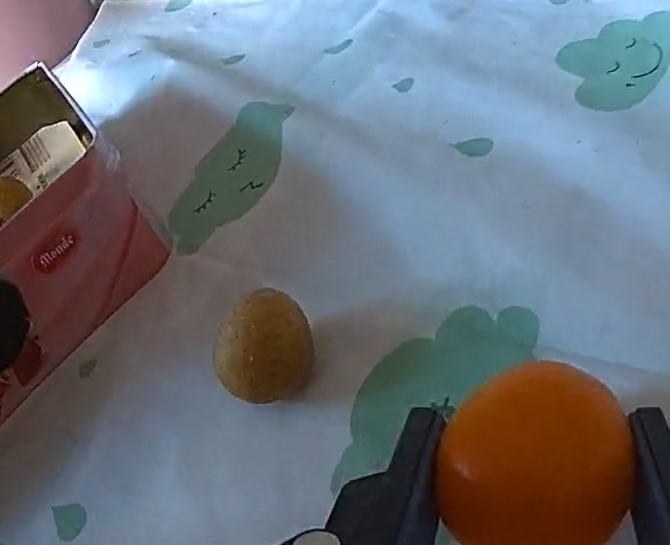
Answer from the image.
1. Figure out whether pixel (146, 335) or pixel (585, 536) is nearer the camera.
The nearer one is pixel (585, 536).
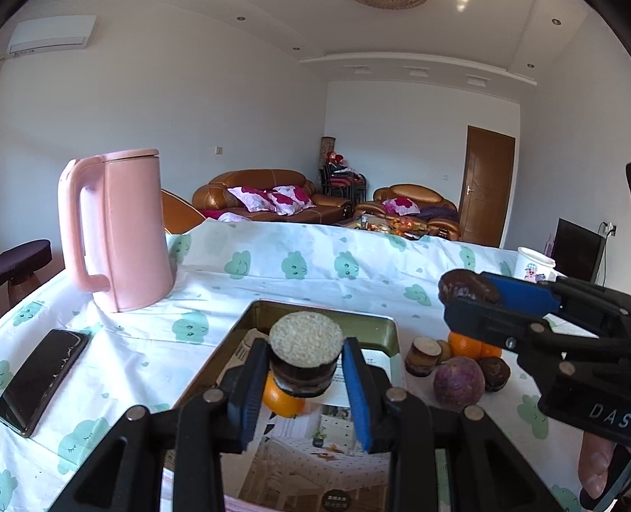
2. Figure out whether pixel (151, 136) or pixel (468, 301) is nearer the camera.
The nearer one is pixel (468, 301).
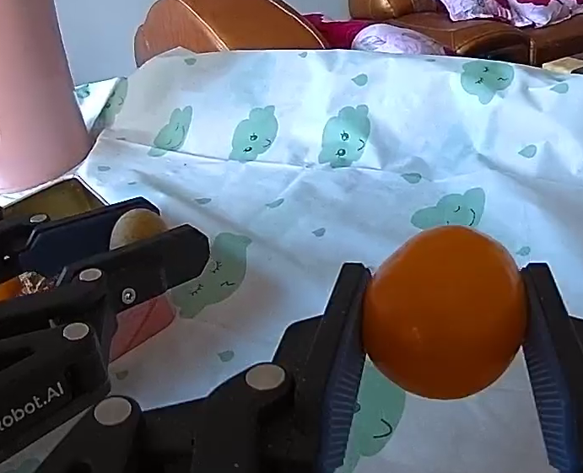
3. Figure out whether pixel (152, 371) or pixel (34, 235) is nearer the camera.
The nearer one is pixel (34, 235).
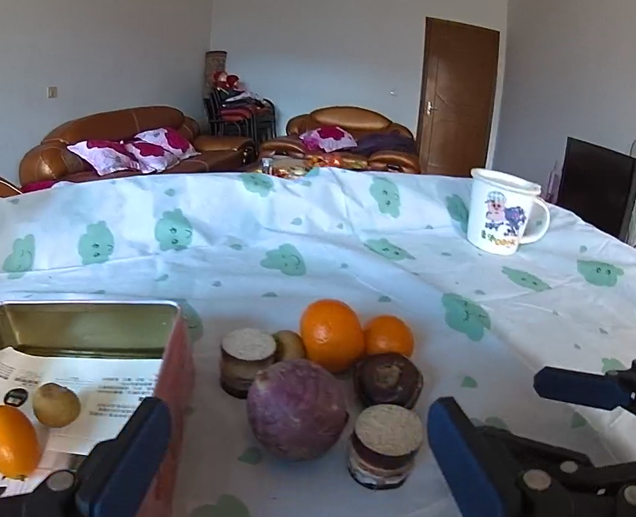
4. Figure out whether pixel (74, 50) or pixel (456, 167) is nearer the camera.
The nearer one is pixel (74, 50).
